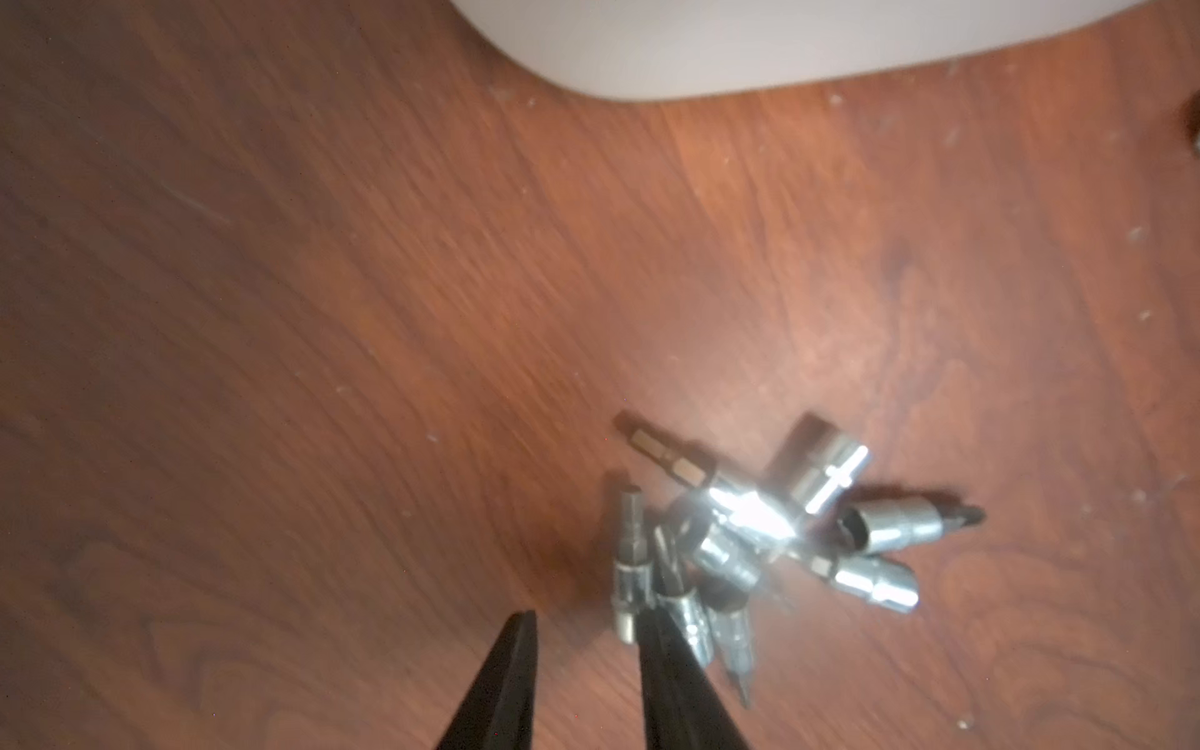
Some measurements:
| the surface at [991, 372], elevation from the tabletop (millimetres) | 0 |
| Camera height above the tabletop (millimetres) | 93 |
